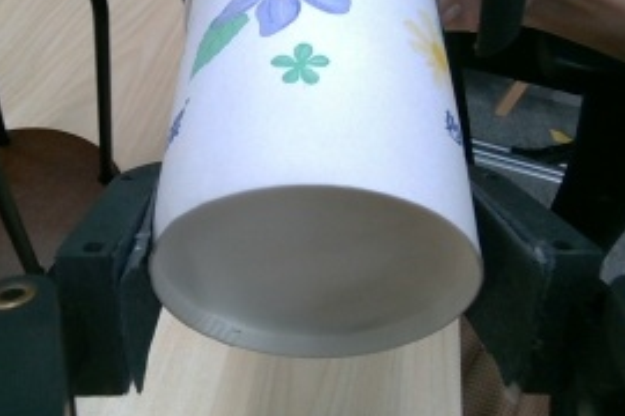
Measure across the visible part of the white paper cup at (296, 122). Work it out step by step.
Physical size ≈ 4.3 cm
Edges: (172, 122), (457, 122)
Apparent size = 457 - 172 = 285 px
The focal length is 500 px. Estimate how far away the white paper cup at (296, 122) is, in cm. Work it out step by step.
Distance from the camera = focal length · physical size / apparent size = 500 · 4.3 / 285 = 7.5 cm
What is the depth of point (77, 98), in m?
0.328
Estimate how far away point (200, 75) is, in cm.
8.0
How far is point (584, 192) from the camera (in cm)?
43.5
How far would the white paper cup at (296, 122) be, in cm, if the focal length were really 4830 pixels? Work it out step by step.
Distance from the camera = focal length · physical size / apparent size = 4830 · 4.3 / 285 = 72.9 cm
